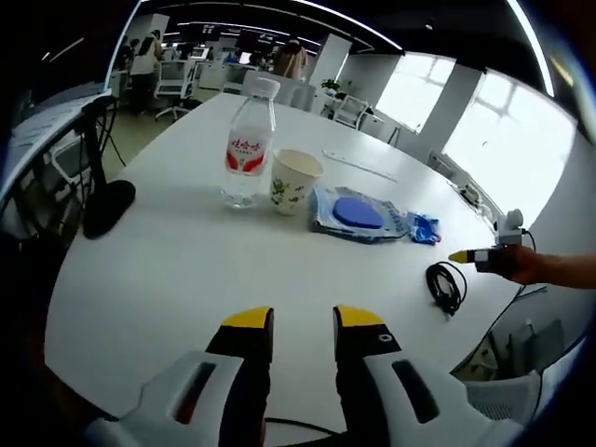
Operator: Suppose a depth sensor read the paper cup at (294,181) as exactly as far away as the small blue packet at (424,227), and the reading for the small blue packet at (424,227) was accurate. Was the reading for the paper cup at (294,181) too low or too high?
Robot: too high
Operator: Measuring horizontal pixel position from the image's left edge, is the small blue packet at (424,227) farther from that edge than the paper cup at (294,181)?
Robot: yes
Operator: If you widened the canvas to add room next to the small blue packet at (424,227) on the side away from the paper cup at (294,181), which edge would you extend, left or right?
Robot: right
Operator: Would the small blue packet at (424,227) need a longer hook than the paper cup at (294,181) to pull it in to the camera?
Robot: yes
